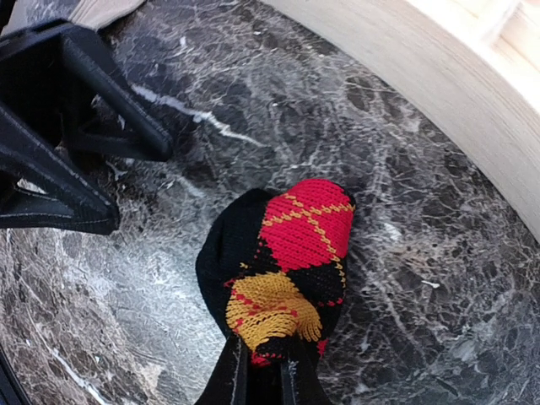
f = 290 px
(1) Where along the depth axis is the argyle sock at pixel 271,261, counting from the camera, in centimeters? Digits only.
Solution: 9.1
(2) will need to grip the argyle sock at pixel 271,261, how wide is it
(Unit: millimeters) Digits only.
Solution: 53
